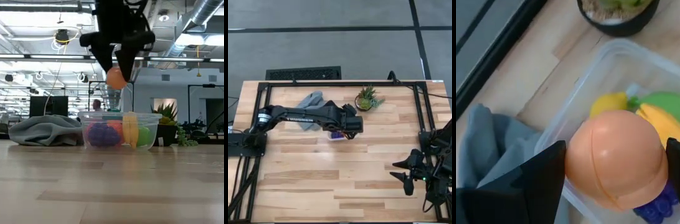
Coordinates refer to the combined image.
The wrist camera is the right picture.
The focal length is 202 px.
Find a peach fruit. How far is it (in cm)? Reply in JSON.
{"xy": [616, 158], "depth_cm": 8.8}
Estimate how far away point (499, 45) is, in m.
0.336
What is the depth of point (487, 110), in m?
0.293
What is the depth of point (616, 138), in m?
0.091
